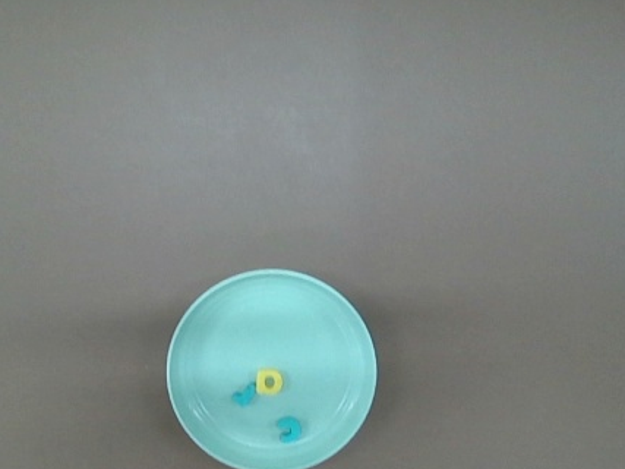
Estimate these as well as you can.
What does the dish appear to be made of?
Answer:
Plastic, by the look of it
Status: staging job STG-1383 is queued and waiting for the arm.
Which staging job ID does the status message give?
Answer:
STG-1383
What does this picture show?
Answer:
A plate holding a few small letter-shaped pieces sits on a plain grey-brown surface.
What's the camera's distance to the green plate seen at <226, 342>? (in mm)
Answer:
540 millimetres.
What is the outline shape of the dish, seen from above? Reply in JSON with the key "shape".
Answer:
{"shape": "round"}
